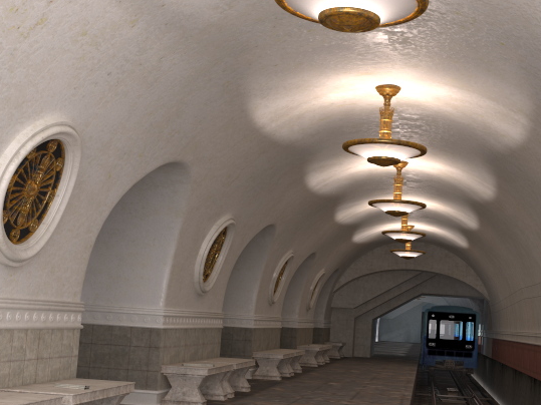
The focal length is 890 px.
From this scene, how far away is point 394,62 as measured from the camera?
31.5 feet

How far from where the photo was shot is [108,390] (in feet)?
25.7

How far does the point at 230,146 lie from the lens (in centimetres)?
1091

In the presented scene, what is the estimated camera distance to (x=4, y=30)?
5867mm

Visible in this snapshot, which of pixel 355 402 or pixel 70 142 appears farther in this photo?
pixel 355 402

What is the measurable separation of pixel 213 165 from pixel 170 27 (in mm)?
3772

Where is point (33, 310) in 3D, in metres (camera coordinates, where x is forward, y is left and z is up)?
(7.71, 1.99, -0.92)

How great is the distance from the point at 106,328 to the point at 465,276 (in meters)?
19.4

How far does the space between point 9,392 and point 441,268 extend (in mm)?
23452

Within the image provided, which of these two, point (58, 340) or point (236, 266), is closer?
point (58, 340)

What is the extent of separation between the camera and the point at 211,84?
29.2 ft

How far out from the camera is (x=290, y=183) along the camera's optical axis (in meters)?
14.5

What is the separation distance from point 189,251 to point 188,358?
65.8 inches

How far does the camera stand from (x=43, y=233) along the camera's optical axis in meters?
7.54

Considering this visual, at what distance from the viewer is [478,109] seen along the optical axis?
1054 cm

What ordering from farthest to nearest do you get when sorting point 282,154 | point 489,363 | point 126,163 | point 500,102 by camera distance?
point 489,363 > point 282,154 > point 500,102 > point 126,163

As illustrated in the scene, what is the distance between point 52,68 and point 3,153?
713mm

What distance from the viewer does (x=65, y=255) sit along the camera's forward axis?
824 centimetres

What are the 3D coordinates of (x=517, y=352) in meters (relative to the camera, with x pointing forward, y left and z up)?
(21.17, -6.02, -3.66)

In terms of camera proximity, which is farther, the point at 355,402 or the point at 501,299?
the point at 501,299

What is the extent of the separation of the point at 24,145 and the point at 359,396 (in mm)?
8973

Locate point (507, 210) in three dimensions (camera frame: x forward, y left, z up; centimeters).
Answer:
(1523, -413, -13)

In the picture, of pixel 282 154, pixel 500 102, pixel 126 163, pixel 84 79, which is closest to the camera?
pixel 84 79
